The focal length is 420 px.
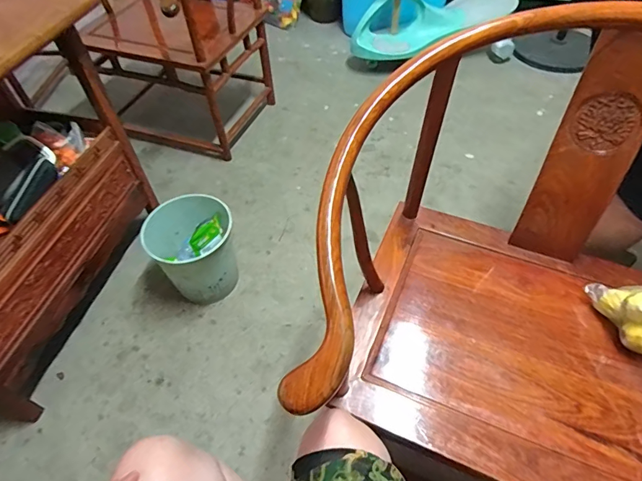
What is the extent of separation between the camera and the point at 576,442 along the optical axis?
609mm

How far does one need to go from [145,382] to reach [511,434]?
868mm

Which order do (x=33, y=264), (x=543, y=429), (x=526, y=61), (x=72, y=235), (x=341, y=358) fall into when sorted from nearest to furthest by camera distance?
(x=341, y=358) → (x=543, y=429) → (x=33, y=264) → (x=72, y=235) → (x=526, y=61)

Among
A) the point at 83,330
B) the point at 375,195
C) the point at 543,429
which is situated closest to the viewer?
the point at 543,429

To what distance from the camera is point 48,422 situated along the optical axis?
103.5cm

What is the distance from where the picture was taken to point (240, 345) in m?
1.146

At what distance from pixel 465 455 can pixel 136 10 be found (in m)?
1.874

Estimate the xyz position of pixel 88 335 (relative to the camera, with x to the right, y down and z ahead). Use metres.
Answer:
(-0.661, 0.268, 1.197)

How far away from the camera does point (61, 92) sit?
184.6cm

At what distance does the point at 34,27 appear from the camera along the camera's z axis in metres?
0.789

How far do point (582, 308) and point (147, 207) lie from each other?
115.9 centimetres

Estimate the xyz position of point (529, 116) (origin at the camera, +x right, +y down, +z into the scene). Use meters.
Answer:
(0.832, -0.496, 1.682)

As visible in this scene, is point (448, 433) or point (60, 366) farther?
point (60, 366)

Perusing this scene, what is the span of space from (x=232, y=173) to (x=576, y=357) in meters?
1.214

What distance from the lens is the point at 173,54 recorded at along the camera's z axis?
1.642 metres

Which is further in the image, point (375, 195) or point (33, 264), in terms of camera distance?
point (375, 195)

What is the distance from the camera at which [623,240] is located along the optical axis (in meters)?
0.838

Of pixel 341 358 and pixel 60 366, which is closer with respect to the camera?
pixel 341 358

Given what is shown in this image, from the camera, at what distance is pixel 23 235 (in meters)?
0.931

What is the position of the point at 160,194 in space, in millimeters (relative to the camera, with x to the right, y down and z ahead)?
(-572, -163, 1504)

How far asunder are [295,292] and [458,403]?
653 mm

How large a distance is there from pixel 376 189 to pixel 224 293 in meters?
0.624

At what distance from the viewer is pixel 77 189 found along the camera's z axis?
3.416 ft
